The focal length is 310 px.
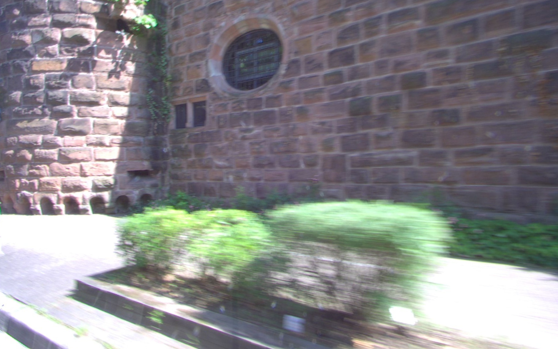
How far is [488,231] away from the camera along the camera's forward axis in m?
5.04

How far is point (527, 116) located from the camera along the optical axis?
5623mm

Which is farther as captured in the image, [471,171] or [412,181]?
[412,181]

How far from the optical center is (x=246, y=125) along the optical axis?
885 centimetres

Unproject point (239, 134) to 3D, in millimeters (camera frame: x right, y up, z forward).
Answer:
(-1165, 1131, 9034)

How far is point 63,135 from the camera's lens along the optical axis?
916cm

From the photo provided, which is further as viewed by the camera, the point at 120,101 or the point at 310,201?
the point at 120,101

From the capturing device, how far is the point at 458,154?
6.21 metres

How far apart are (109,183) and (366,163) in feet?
25.0

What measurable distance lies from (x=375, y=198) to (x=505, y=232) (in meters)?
2.57

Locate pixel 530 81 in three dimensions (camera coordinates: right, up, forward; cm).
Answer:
(455, 162, 560)

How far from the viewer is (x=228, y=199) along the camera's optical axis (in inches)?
365

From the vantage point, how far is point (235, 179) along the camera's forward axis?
910cm

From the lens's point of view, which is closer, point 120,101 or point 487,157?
point 487,157

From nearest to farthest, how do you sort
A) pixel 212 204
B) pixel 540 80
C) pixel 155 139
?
1. pixel 540 80
2. pixel 212 204
3. pixel 155 139

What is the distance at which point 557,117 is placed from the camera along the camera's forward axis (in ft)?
17.9

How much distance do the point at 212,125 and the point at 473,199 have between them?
23.3 ft

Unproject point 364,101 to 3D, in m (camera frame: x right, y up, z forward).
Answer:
(1.97, 1.62, 7.08)

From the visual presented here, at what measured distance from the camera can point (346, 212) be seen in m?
7.17

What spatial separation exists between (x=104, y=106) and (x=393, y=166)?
8558 millimetres

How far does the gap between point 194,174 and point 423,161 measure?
682cm

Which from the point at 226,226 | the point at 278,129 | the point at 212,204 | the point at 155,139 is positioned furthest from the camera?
the point at 155,139

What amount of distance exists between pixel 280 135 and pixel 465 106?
14.0ft
